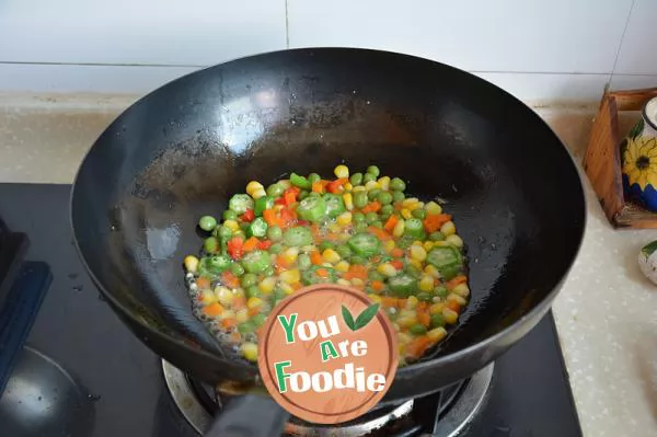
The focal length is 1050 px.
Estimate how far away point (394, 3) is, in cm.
82.4
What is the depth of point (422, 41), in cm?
84.8
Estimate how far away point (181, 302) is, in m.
0.742
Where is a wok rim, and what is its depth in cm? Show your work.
Position in the image: (402, 370)
Endpoints: (69, 217), (581, 230)
Size in the image = sqrt((581 - 69)^2 + (230 - 217)^2) = 512 px
True size: about 29.0 cm
Depth = focal length * true size / size in the image = 1050 * 29.0 / 512 = 59.5 cm
